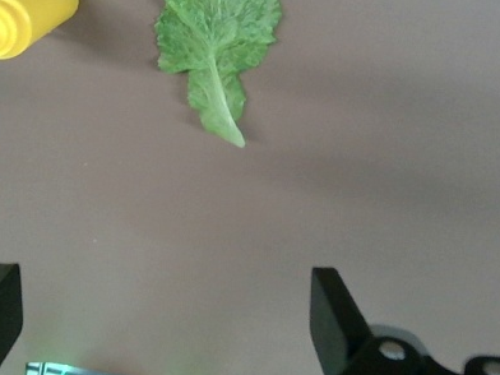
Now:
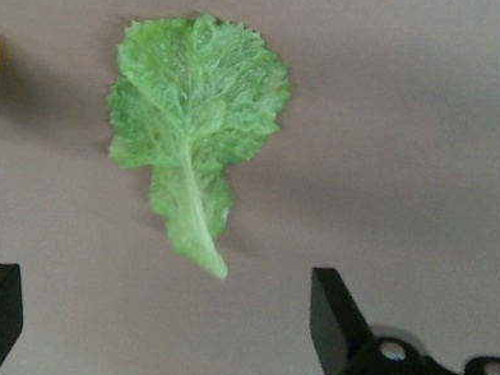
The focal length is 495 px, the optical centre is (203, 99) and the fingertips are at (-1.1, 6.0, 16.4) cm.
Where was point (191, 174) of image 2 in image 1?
[216, 73]
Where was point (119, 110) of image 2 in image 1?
[163, 34]
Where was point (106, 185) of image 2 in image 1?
[155, 92]
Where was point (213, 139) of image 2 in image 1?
[230, 51]
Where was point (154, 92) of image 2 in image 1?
[189, 15]
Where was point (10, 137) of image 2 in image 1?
[86, 59]
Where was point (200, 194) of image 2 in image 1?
[223, 89]
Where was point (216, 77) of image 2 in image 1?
[230, 4]
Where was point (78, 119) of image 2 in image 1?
[135, 43]
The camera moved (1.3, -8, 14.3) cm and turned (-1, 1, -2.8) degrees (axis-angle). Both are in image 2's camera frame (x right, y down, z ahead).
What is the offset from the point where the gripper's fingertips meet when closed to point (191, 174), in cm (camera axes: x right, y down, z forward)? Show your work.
Same point in image 1: (216, 73)
Lens distortion: small
With the camera's turn undone = (216, 73) rotated by (1, -1, 2.8) degrees = (209, 65)
Disparity in y = 65 - 174 = -109 px
Pixels from centre = 65 - 99 = -34 px
Depth = (focal length * move down - pixels from centre * move ahead) / disparity = (495 * (-8) - (-34) * 14.3) / (-109) = (-3960 - (-486.2)) / (-109) = -3473.8 / (-109) = 31.9 cm
Right of the camera = (x - centre x) * depth / focal length = (191 - 203) * 31.9 / 495 = -0.8 cm
Down from the camera = (y - centre y) * depth / focal length = (174 - 99) * 31.9 / 495 = 4.8 cm
From the fingertips = (right, down, depth) - fingertips = (-0.8, 4.8, 31.9) - (-1.1, 6.0, 16.4) = (0.3, -1.2, 15.5) cm
If I closed now, would that point be between the fingertips? no
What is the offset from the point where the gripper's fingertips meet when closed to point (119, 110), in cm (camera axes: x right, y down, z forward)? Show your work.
Same point in image 1: (163, 34)
Lens distortion: small
With the camera's turn undone = (163, 34) rotated by (1, -1, 2.8) degrees = (158, 23)
Disparity in y = 23 - 110 = -87 px
Pixels from centre = 23 - 99 = -76 px
Depth = (focal length * move down - pixels from centre * move ahead) / disparity = (495 * (-8) - (-76) * 14.3) / (-87) = (-3960 - (-1086.8)) / (-87) = -2873.2 / (-87) = 33.0 cm
Right of the camera = (x - centre x) * depth / focal length = (119 - 203) * 33.0 / 495 = -5.6 cm
Down from the camera = (y - centre y) * depth / focal length = (110 - 99) * 33.0 / 495 = 0.7 cm
From the fingertips = (right, down, depth) - fingertips = (-5.6, 0.7, 33.0) - (-1.1, 6.0, 16.4) = (-4.5, -5.3, 16.6) cm
If I closed now, would that point be between the fingertips? no
